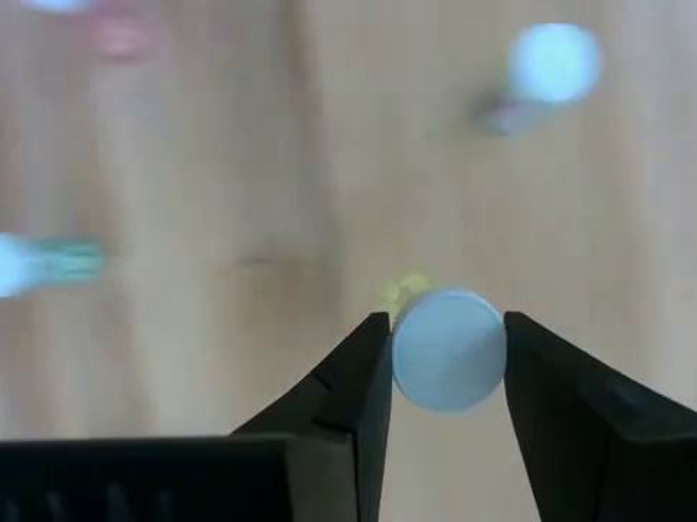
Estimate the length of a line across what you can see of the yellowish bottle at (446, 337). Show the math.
Real size: about 2.6 cm
Endpoints: (440, 289), (456, 412)
Size in pixels = sqrt((456 - 440)^2 + (412 - 289)^2) = 124 px
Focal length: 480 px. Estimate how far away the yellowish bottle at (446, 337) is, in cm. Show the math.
Depth = focal length * real size / size in pixels = 480 * 2.6 / 124 = 10.1 cm
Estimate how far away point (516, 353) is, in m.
0.098
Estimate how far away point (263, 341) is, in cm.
25.0
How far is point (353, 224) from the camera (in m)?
0.210
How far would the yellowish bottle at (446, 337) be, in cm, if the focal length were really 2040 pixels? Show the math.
Depth = focal length * real size / size in pixels = 2040 * 2.6 / 124 = 42.8 cm
